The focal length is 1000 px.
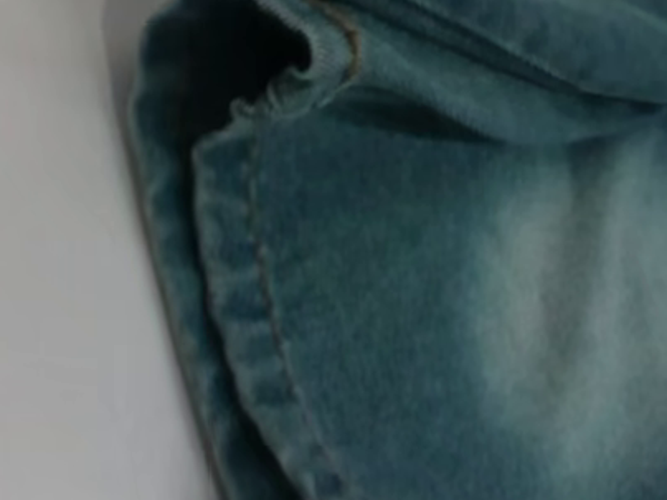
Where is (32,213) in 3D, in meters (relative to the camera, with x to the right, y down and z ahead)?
(-0.054, -0.006, 0.178)

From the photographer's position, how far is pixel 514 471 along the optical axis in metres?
0.263

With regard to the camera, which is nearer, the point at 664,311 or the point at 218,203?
the point at 218,203

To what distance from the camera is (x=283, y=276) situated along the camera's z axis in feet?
0.713

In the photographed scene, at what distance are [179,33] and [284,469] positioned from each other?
0.091 m

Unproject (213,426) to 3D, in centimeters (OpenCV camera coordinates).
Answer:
(-2.3, 3.5, 19.8)

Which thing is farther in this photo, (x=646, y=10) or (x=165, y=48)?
(x=646, y=10)

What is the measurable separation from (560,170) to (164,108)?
15.3cm

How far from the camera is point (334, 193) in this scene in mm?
235

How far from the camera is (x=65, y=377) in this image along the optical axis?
0.176 m

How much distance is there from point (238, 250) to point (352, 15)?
7.3 cm

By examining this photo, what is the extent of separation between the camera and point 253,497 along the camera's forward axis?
0.201 m

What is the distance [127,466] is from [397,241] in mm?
95

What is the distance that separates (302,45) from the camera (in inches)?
7.22

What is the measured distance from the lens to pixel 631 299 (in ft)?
1.080

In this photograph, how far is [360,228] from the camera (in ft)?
0.787

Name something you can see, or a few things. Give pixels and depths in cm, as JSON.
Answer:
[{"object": "shorts", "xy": [497, 276], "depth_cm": 27.9}]
